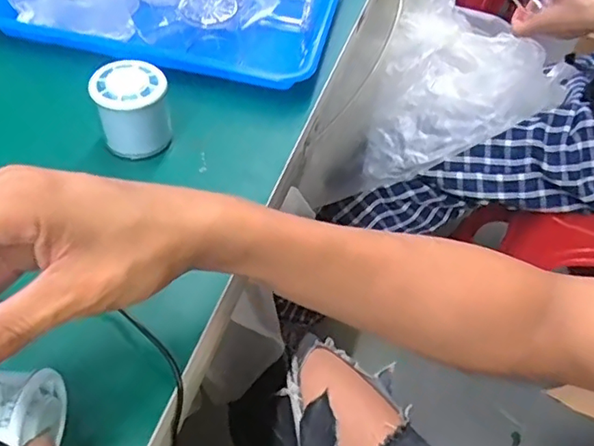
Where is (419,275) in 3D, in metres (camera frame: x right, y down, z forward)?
(0.071, 0.030, 0.317)

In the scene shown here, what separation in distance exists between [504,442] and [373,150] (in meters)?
0.659

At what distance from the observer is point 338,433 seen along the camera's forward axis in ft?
1.790

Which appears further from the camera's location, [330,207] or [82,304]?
[330,207]

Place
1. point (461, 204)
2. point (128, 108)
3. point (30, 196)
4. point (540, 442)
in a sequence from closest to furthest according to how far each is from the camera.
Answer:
point (30, 196) → point (128, 108) → point (461, 204) → point (540, 442)

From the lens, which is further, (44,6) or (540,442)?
(540,442)

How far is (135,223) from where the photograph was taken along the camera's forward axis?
0.793ft

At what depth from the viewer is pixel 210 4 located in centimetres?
50.9

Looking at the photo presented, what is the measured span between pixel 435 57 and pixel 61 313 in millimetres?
753

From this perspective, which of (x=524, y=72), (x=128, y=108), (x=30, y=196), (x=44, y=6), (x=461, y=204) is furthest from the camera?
(x=461, y=204)

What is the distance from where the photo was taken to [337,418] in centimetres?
55.3

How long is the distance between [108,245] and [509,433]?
1048mm

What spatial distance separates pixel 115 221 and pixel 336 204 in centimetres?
69.6

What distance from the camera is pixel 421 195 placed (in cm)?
86.8

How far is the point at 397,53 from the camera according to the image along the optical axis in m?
0.833

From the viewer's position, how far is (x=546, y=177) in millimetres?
786

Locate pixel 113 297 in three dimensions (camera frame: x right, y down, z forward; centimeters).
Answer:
(-8.1, 3.3, 24.0)

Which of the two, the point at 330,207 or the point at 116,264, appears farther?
the point at 330,207

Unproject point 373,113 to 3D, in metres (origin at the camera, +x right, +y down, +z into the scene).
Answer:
(0.121, -0.173, 0.860)

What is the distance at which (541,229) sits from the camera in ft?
2.887

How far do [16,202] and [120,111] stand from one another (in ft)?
0.693

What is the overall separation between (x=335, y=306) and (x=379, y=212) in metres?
0.617

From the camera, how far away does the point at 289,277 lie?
29.9 cm
